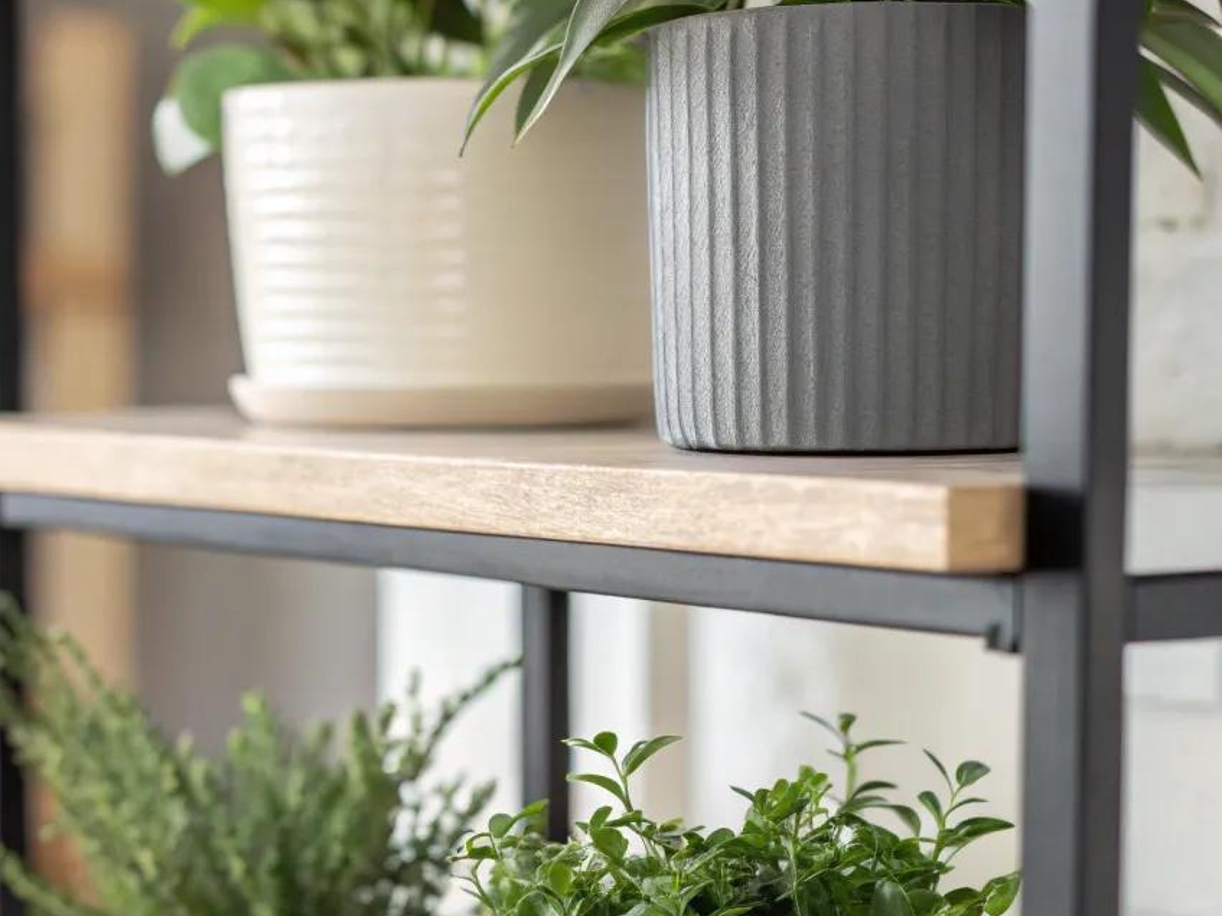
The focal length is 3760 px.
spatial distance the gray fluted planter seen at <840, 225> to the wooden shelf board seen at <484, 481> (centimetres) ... 13
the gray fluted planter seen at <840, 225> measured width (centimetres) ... 13
